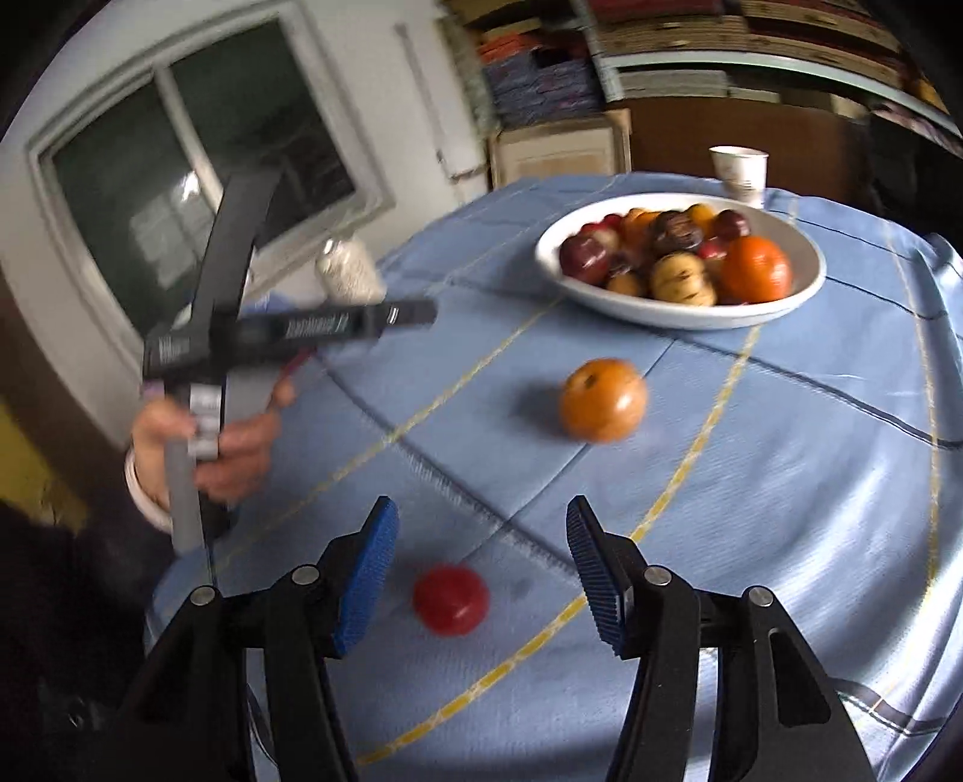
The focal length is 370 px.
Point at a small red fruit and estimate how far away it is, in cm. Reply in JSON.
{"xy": [450, 599], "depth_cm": 12.9}
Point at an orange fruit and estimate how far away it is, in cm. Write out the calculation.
Location: (602, 399)
Edge pixels: (603, 358), (603, 443)
Apparent size = 443 - 358 = 85 px
Real size: about 4.2 cm
Depth = focal length * real size / apparent size = 370 * 4.2 / 85 = 18.3 cm
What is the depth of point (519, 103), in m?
1.223
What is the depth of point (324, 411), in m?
0.296
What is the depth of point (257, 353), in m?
0.144
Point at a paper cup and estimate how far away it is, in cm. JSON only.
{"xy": [739, 170], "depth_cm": 29.2}
